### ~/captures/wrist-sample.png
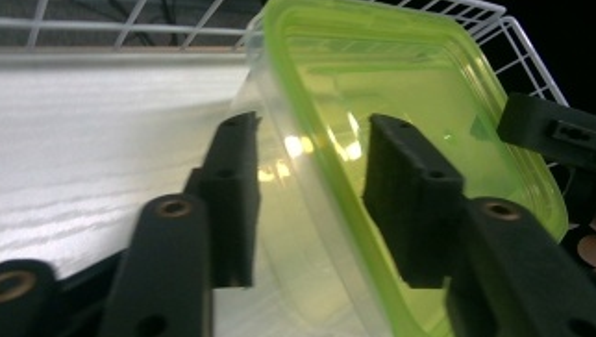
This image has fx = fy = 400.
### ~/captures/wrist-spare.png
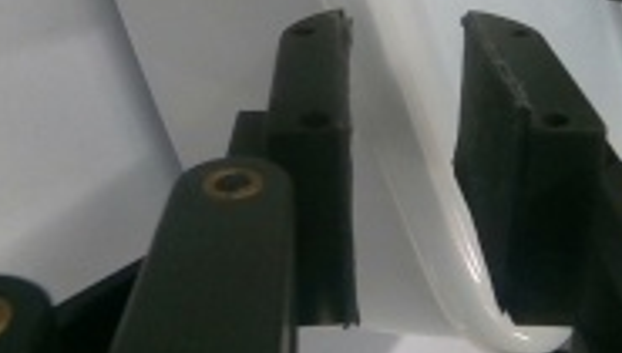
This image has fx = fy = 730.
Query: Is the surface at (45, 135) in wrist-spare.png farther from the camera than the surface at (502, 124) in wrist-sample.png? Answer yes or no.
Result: no
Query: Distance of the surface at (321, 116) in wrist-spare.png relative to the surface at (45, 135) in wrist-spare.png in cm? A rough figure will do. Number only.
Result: 7
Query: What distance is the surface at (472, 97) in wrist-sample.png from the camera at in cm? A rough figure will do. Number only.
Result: 20
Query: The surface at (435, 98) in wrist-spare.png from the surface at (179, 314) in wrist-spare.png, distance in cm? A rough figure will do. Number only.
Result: 6
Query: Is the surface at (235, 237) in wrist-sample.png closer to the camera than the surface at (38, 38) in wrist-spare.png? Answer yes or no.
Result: yes
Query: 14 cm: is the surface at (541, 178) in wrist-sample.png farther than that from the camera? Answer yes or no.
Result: yes
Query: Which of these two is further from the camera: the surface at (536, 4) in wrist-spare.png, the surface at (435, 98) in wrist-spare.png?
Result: surface at (536, 4) in wrist-spare.png
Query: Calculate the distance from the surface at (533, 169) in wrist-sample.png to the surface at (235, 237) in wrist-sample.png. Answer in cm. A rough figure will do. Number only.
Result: 18
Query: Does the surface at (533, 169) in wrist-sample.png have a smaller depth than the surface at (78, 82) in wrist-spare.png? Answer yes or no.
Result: no
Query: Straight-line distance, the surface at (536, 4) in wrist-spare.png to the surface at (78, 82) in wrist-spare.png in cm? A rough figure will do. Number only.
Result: 10
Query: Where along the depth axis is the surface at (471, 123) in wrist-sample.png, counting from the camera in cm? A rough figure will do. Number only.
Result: 20
